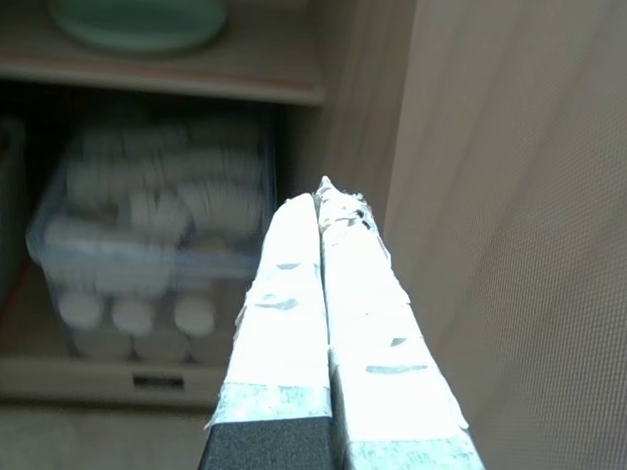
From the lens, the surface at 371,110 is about 39.5 centimeters away.
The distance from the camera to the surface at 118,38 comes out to 54.2 centimeters.
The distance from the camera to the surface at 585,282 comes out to 19.1 centimeters.
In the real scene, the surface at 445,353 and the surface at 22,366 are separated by 62.4 centimeters, point to point.
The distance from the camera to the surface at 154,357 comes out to 74.2 centimeters.
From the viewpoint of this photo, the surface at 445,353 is 28.7 centimeters away.
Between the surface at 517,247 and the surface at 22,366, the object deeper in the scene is the surface at 22,366.
